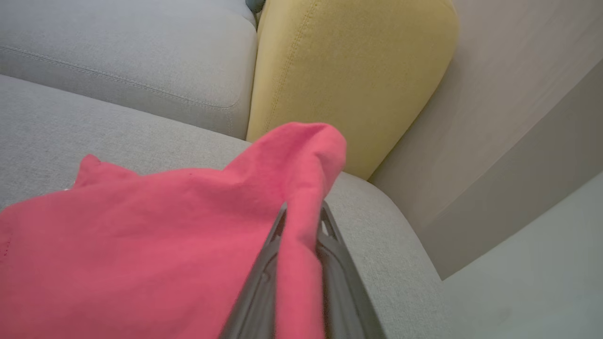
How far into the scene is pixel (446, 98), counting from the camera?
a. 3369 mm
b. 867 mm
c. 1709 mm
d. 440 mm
d.
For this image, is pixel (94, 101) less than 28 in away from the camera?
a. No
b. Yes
b.
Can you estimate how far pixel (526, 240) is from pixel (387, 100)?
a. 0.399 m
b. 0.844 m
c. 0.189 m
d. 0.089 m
a.
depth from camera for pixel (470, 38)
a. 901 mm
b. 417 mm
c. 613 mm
b.
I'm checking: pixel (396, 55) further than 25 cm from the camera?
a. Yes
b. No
a.
